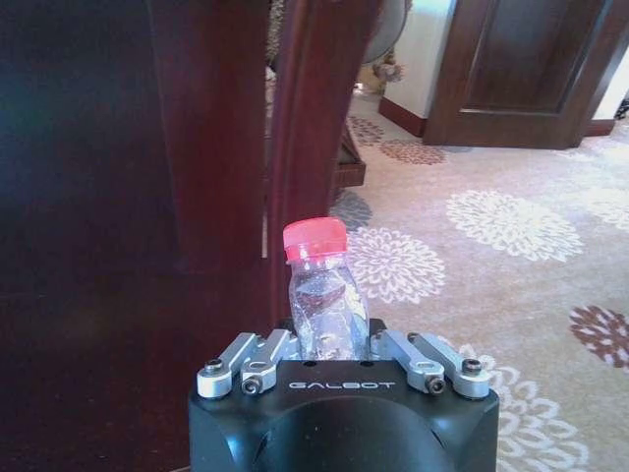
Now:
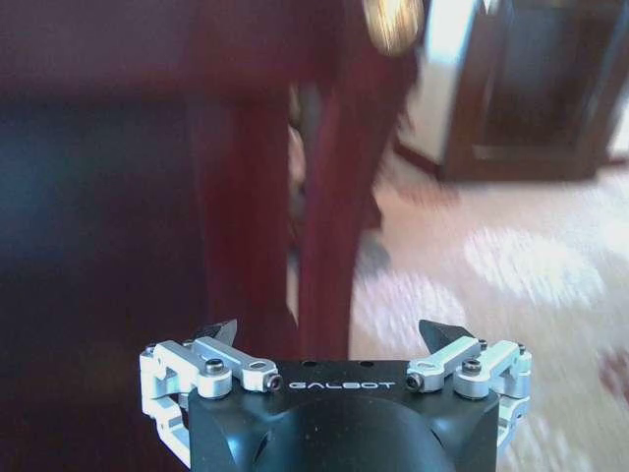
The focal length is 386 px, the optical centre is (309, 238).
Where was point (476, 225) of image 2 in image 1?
[459, 185]
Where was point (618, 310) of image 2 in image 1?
[594, 269]
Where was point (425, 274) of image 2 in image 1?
[406, 231]
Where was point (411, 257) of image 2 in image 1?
[392, 214]
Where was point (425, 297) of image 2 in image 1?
[405, 254]
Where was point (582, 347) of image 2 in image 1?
[558, 303]
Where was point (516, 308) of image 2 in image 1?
[496, 265]
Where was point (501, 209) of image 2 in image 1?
[485, 171]
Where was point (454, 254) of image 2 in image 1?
[436, 212]
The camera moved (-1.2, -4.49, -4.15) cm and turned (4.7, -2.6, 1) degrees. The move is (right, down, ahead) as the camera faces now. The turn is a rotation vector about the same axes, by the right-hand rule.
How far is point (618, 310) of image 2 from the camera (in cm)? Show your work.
Same point in image 1: (594, 269)
Lens distortion: small
With the camera's turn undone = (594, 269) rotated by (-4.7, 2.6, -1) degrees = (626, 297)
Shift in y = 297 - 310 = -13 px
Pixels from centre = 297 - 238 = 59 px
Depth = (focal length * move down - pixels from centre * move ahead) / shift = (386 * (-4.49) - 59 * (-4.15)) / (-13) = (-1733.14 - (-244.85)) / (-13) = -1488.29 / (-13) = 114.5 cm
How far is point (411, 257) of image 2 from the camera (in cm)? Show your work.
Same point in image 1: (392, 214)
Lens distortion: small
With the camera's turn undone = (392, 214) rotated by (-4.7, 2.6, -1) degrees = (410, 244)
Shift in y = 244 - 257 = -13 px
Pixels from centre = 244 - 238 = 6 px
Depth = (focal length * move down - pixels from centre * move ahead) / shift = (386 * (-4.49) - 6 * (-4.15)) / (-13) = (-1733.14 - (-24.9)) / (-13) = -1708.24 / (-13) = 131.4 cm
